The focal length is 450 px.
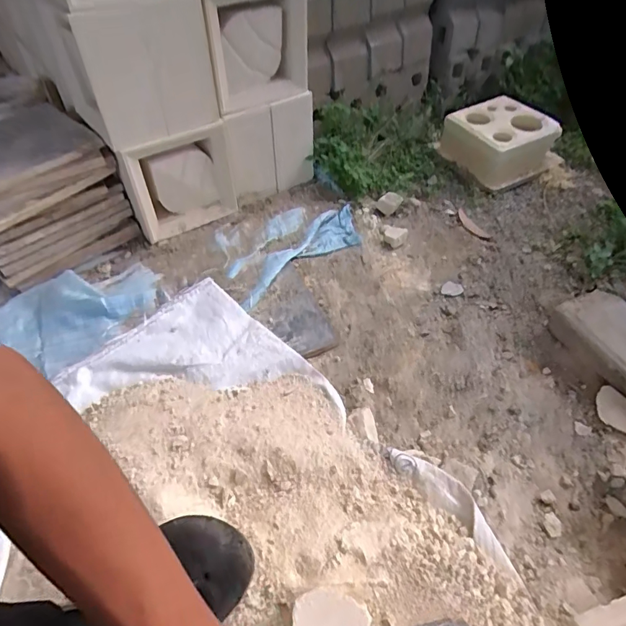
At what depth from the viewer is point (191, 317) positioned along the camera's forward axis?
30.70 inches

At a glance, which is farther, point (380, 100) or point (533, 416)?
point (380, 100)

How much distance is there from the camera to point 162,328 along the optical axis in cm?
76.2

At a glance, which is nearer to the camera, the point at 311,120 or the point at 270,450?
the point at 270,450

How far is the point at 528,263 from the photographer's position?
2.965 ft

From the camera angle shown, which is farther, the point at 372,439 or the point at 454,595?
the point at 372,439

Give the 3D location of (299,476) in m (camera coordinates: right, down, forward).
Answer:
(-0.017, 0.202, 0.559)

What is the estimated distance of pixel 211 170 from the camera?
3.152 feet

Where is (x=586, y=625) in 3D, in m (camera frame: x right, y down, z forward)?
(0.254, 0.290, 0.419)

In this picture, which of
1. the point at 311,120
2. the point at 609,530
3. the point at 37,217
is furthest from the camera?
the point at 311,120

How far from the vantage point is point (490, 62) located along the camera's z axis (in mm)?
1311

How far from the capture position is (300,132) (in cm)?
104.6

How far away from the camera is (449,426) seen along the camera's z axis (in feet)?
2.131

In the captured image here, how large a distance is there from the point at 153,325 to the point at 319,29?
74.7 centimetres

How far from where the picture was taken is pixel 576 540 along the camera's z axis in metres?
0.532

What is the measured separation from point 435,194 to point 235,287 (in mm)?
569

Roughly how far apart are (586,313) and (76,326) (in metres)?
0.842

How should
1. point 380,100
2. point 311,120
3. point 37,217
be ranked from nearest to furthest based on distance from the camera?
1. point 37,217
2. point 311,120
3. point 380,100

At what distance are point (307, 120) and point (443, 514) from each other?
865 mm

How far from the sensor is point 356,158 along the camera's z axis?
3.499ft

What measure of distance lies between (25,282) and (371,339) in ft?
2.047

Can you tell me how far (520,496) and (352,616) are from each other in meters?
0.274

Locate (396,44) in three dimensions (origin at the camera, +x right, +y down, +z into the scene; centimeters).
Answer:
(21.4, -68.4, 114.9)
